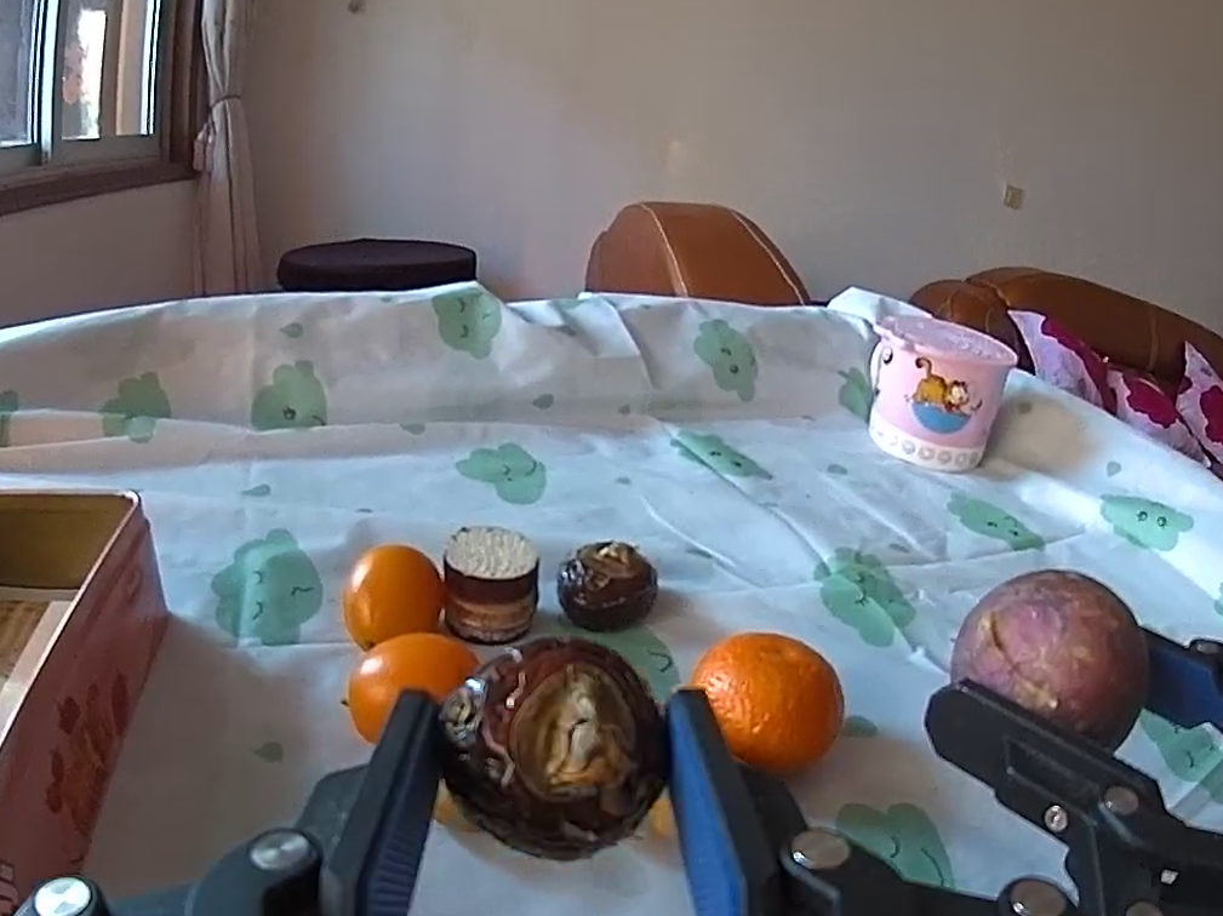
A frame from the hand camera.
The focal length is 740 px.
After releasing the small dark wrinkled fruit at (x=555, y=757), which way in the camera image should the wrist move to get to the wrinkled round fruit at (x=1053, y=637), right or left? right
If a line-scan sensor read this frame column by column starting from the right edge, which would it capture first, the pink cup or the small dark wrinkled fruit at (x=555, y=757)? the pink cup
Scanning this photo from top to bottom, which of the wrinkled round fruit at (x=1053, y=637) or the pink cup do you reach last? the wrinkled round fruit
Suppose a person claims the wrinkled round fruit at (x=1053, y=637) is farther from the lens than the pink cup. Is that person right or wrong? wrong
Consider two claims. First: the pink cup is farther from the lens than the small dark wrinkled fruit at (x=555, y=757). Second: the small dark wrinkled fruit at (x=555, y=757) is farther from the lens than the pink cup. Which one is wrong, the first claim or the second claim? the second claim
If you read the image row by row starting at the top edge, which of the wrinkled round fruit at (x=1053, y=637) or the pink cup comes up first? the pink cup
